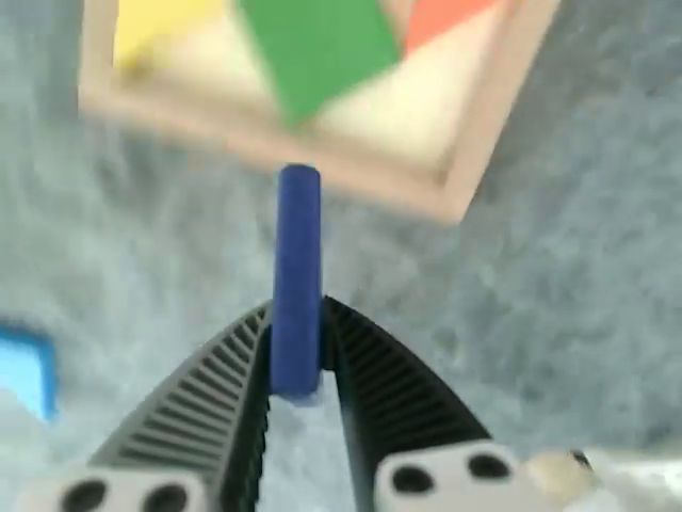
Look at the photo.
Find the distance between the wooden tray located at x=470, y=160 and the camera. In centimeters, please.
About 14.1cm.
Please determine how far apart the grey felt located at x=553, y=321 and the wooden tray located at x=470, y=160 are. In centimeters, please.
They're about 6.6cm apart.
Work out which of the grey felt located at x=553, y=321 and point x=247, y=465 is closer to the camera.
Point x=247, y=465 is in front.
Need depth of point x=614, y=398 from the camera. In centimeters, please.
Close to 17.6cm.
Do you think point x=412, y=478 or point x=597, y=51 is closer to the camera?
Point x=412, y=478 sits closer.
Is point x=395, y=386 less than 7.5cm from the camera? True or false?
false
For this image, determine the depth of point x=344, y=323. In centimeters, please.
The depth is 11.4cm.
